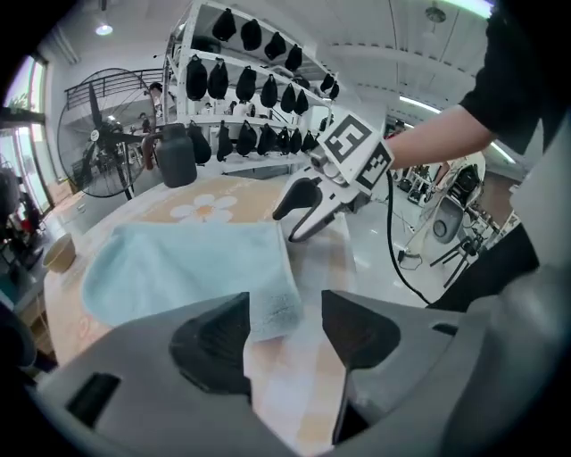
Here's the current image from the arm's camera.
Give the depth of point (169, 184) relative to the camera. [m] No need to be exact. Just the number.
0.38

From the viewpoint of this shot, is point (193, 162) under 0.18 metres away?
no

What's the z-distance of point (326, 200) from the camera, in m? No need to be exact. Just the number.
0.18

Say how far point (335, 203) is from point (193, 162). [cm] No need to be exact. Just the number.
52

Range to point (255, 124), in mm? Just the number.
938

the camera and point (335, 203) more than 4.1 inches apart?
yes

